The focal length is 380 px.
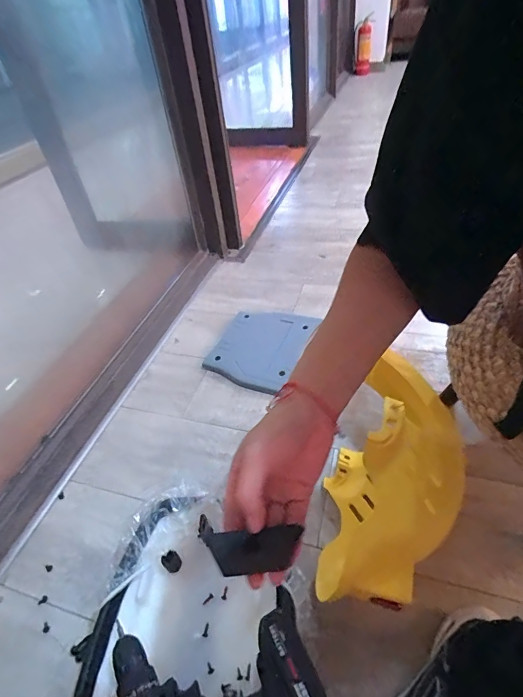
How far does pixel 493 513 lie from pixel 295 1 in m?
2.553

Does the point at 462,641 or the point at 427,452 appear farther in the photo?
the point at 427,452

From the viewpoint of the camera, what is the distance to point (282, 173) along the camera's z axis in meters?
2.364

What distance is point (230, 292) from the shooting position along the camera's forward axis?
1.280 m

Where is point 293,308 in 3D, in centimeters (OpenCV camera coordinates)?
(9.7, -12.1, 114.6)

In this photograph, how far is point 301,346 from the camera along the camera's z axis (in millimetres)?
1013

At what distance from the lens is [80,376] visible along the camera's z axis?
133.0 cm

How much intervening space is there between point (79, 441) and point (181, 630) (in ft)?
1.609

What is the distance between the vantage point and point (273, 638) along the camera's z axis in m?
0.415

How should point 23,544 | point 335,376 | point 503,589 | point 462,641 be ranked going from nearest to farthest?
point 335,376, point 462,641, point 503,589, point 23,544

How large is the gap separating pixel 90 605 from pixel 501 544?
2.230ft

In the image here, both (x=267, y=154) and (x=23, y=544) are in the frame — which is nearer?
(x=23, y=544)

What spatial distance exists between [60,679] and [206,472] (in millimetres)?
366

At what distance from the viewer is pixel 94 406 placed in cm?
90.9

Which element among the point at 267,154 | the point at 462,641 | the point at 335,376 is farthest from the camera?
the point at 267,154

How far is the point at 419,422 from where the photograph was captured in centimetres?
63.7

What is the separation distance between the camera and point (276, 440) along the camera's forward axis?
312 millimetres

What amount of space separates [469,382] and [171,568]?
0.519 meters

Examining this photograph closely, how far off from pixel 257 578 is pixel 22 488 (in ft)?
2.238

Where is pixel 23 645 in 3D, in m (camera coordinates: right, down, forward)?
(-0.369, 0.461, 0.588)

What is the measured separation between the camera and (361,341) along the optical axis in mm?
375

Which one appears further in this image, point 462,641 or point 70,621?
point 70,621

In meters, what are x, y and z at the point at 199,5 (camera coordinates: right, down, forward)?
(-0.174, -0.970, 1.071)
